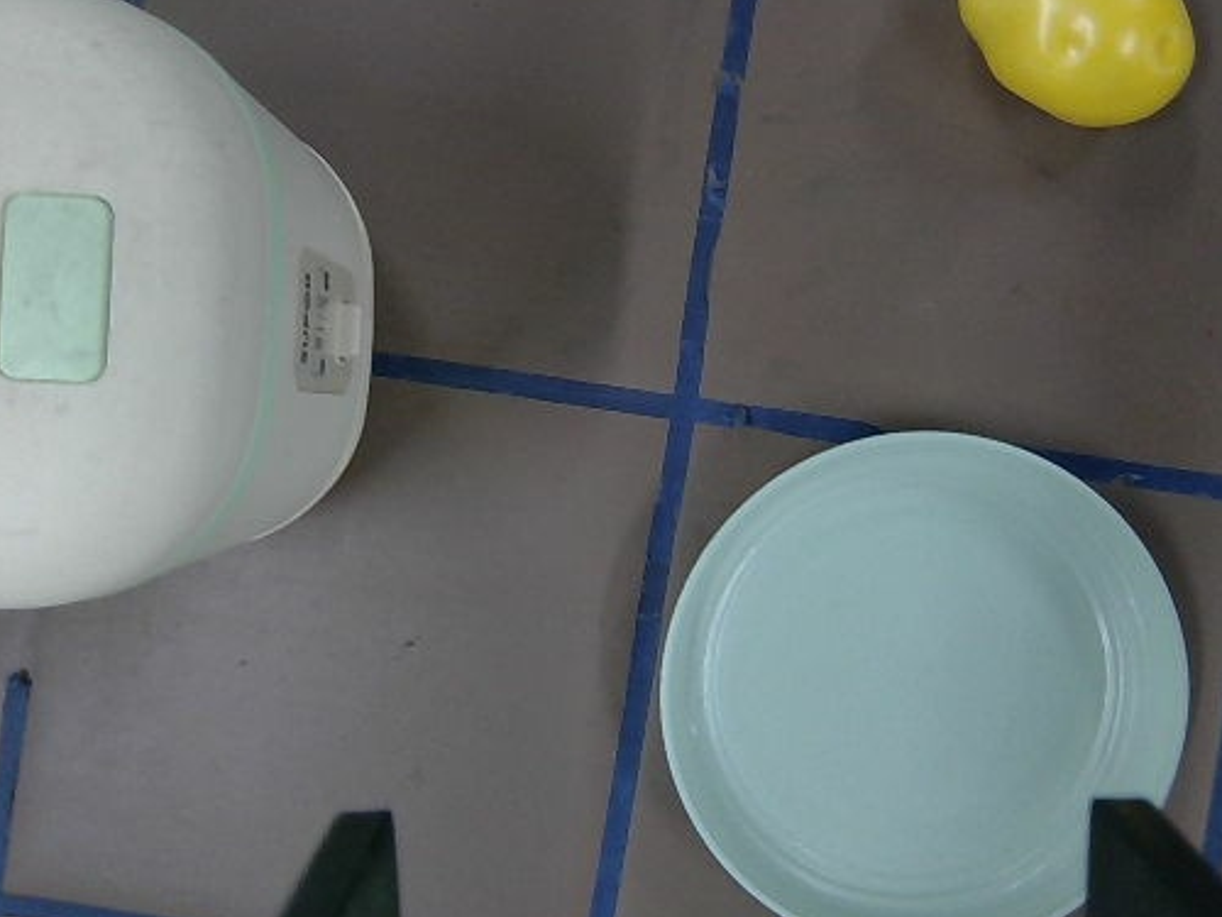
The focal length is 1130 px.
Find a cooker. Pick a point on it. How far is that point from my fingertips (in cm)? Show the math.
Where the fingertips would meet: at (736, 835), depth: about 16.0 cm
Cooker: at (81, 299), depth: about 26.9 cm
Forward = object depth - fingertip depth = 26.9 - 16.0 = 10.9 cm
Right of the fingertips: about -14.9 cm
Down from the fingertips: about -8.7 cm
Distance = sqrt(forward^2 + right^2 + down^2) = sqrt(10.9^2 + (-14.9)^2 + (-8.7)^2) = 20.4 cm
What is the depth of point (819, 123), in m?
0.456
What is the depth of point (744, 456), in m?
0.458
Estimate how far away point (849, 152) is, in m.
0.456
